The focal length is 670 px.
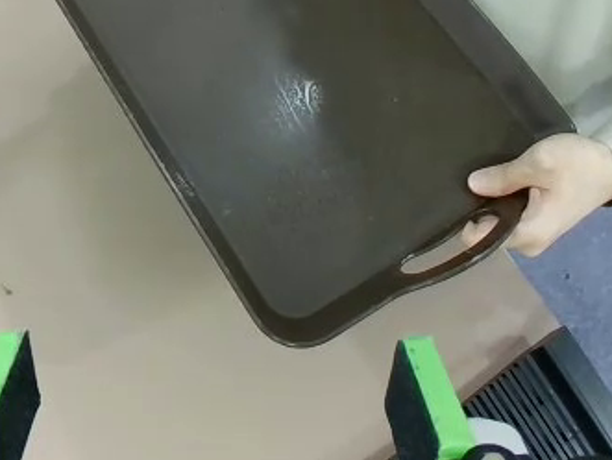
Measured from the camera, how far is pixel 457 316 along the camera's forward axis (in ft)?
1.98

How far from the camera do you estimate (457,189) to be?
47.2cm

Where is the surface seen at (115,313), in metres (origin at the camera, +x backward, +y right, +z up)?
(-0.555, -0.161, -0.073)

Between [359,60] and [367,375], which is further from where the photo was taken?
[367,375]

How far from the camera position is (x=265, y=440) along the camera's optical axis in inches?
21.24

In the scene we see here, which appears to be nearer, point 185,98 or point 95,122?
point 185,98

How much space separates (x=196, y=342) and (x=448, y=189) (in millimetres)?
245

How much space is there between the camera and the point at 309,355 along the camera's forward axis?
1.871 feet

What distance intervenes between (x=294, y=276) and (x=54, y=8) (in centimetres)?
43.3

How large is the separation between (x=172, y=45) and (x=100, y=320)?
0.24 meters

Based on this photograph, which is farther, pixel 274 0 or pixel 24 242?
pixel 24 242

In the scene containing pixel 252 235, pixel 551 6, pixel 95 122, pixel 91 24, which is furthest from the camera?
pixel 95 122

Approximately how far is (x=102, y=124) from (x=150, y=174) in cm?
7.1

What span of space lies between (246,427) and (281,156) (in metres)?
0.23

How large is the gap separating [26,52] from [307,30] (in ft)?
1.04

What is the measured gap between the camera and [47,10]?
0.65 meters

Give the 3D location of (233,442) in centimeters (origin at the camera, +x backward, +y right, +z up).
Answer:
(-53.4, -5.6, -17.7)

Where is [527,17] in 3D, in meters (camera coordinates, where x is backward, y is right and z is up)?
(-0.521, 0.191, 0.172)

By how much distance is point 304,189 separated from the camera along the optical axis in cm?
44.8

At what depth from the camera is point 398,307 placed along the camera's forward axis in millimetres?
598

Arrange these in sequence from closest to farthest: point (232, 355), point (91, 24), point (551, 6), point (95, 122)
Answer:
point (91, 24) → point (551, 6) → point (232, 355) → point (95, 122)

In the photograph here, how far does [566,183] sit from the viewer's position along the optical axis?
0.43 meters

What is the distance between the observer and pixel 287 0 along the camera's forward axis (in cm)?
50.5
